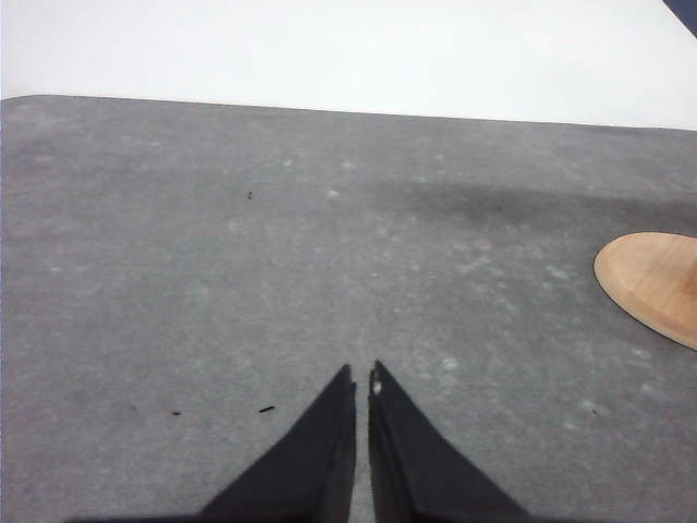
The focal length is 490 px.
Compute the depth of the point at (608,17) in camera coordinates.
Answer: 66 centimeters
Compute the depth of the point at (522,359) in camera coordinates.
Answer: 30 centimeters
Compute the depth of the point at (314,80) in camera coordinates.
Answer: 68 centimeters
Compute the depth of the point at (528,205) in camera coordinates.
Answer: 48 centimeters
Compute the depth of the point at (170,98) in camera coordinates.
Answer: 68 centimeters
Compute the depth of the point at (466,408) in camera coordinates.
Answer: 27 centimeters
